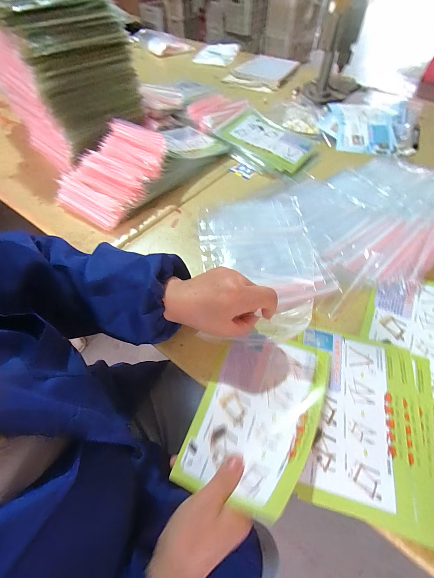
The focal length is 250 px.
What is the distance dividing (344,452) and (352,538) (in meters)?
0.74

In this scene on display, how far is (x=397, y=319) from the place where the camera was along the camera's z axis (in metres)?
0.38

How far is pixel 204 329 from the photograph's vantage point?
0.32 meters

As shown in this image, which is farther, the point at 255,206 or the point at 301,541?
the point at 301,541

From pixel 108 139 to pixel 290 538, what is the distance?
1182mm

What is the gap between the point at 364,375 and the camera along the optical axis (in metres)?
0.34

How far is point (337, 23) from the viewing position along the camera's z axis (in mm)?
680

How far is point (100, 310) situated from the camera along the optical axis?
316mm

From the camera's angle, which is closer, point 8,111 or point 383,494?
point 383,494

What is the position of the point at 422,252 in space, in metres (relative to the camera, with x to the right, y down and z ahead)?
(0.350, -0.060, 0.429)

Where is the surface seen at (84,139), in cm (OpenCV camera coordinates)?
(-28.6, -32.1, 57.3)

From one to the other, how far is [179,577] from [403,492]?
0.24 meters

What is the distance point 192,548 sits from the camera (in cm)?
21.5

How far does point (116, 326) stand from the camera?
31.3 centimetres

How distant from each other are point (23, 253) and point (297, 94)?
96.5 cm

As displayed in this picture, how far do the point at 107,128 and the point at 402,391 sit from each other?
0.73 m

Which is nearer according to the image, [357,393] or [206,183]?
[357,393]

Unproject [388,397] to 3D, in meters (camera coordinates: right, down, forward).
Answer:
(0.222, 0.141, 0.318)

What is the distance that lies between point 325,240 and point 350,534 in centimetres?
87.8

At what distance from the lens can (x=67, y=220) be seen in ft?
1.72

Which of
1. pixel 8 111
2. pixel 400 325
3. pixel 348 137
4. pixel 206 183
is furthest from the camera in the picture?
pixel 8 111

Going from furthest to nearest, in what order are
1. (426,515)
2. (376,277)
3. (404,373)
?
(376,277) > (404,373) > (426,515)

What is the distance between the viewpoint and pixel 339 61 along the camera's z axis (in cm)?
79.5
